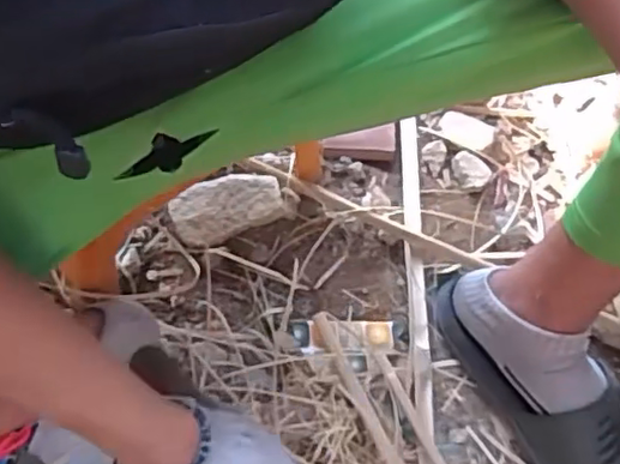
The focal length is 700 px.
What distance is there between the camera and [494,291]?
0.71 metres

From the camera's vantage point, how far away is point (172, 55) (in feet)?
0.83

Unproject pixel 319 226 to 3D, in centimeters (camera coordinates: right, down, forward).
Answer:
(0.8, -1.0, 79.3)

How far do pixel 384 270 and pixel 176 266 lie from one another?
226 millimetres

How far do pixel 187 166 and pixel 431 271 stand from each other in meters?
0.41

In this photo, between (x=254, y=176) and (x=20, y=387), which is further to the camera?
(x=254, y=176)

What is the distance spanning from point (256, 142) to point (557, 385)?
0.40 metres

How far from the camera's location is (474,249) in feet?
2.69

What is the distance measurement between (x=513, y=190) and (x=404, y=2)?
0.46 m

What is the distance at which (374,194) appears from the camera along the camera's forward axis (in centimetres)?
81.8

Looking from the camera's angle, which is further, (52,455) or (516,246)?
(516,246)

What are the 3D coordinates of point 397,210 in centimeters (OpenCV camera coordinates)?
(9.5, -2.8, 81.0)

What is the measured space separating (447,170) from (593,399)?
0.28 metres

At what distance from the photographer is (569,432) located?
690 millimetres

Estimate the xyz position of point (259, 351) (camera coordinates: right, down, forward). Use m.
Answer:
(-0.053, 0.116, 0.720)

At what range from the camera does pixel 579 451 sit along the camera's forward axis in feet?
2.24

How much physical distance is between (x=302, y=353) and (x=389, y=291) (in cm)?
12.0

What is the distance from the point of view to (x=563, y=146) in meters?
0.87

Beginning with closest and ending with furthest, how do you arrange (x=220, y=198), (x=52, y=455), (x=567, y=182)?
(x=52, y=455) < (x=220, y=198) < (x=567, y=182)

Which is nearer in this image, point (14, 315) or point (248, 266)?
point (14, 315)

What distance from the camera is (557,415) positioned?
2.285ft

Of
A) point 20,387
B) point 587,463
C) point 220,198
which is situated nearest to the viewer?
point 20,387

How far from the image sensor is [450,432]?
2.420 feet
